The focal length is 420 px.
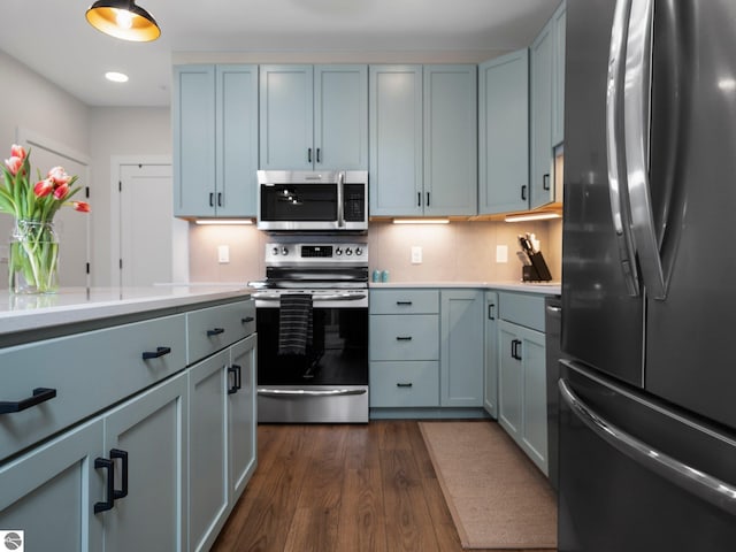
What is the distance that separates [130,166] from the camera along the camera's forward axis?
440cm

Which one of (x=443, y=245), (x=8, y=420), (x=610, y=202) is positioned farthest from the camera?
(x=443, y=245)

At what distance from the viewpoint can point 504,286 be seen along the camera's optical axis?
2424mm

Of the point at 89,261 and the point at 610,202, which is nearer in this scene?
the point at 610,202

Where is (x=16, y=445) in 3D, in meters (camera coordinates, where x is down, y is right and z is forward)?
(0.23, -0.48, 0.58)

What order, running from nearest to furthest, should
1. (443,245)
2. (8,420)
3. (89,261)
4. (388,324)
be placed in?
(8,420)
(388,324)
(443,245)
(89,261)

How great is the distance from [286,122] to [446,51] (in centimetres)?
132

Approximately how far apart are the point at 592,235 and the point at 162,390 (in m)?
1.02

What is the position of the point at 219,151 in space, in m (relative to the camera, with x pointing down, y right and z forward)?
(-0.90, -1.08, 3.06)

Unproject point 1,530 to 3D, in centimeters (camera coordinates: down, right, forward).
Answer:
(34, -49, 56)

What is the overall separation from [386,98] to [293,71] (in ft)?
2.27

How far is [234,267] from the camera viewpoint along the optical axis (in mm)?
3387

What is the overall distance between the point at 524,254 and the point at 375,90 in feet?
5.26

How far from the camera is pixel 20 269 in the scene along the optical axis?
1094 millimetres

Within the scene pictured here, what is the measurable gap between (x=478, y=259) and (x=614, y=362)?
2674mm

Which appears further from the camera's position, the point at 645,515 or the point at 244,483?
the point at 244,483

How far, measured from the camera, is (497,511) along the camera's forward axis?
173 centimetres

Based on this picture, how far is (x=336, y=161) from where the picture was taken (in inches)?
119

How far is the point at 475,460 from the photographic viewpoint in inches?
86.8

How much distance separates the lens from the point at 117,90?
3988 mm

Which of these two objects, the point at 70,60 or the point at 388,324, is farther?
the point at 70,60

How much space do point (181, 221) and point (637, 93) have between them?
332cm

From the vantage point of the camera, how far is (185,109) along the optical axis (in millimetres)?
3059
